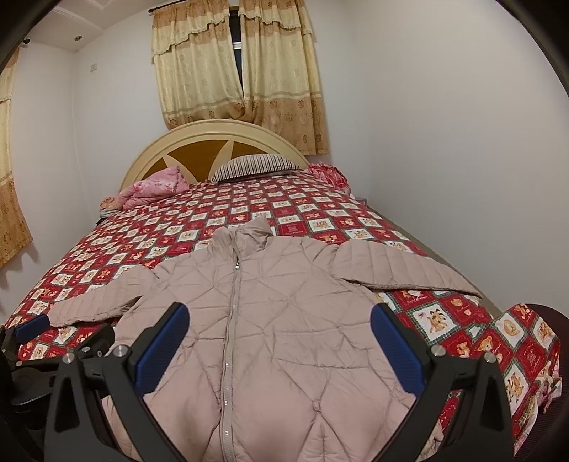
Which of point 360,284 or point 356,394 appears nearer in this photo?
point 356,394

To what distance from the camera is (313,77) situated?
1.524m

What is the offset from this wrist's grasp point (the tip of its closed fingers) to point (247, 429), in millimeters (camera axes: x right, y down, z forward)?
(-35, 170, 45)

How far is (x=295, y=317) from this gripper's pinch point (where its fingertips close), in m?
0.234

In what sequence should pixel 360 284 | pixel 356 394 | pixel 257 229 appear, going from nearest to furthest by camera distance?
pixel 356 394
pixel 360 284
pixel 257 229

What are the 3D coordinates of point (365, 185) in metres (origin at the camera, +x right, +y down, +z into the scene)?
(0.925, -0.601, 2.117)

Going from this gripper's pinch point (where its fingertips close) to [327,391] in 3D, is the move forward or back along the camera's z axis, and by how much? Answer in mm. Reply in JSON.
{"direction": "forward", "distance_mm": 85}

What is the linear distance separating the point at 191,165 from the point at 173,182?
14.88 inches

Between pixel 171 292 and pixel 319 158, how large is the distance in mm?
1869

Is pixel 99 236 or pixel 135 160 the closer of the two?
pixel 99 236

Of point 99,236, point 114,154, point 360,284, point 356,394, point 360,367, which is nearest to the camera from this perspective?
point 356,394

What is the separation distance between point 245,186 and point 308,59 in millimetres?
1363

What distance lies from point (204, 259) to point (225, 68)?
1806 millimetres

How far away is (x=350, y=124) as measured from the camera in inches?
71.68

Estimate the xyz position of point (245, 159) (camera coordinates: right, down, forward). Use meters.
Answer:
(-0.240, -0.626, 1.547)

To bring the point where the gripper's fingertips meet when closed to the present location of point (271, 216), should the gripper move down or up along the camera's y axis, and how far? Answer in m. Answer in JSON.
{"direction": "up", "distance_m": 0.137}

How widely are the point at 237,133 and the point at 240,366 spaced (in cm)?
184.0

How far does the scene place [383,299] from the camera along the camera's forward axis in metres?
0.378

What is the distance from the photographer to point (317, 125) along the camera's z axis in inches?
69.06

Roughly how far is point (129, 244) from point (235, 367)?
0.771m

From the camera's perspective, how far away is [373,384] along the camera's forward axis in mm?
213

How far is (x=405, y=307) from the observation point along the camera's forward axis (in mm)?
349

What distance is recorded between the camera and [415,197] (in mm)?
1444

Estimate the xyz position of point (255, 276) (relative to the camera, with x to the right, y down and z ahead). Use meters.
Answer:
(-0.050, 0.075, 0.480)

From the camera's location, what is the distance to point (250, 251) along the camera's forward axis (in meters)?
0.568

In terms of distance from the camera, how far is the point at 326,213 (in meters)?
0.814
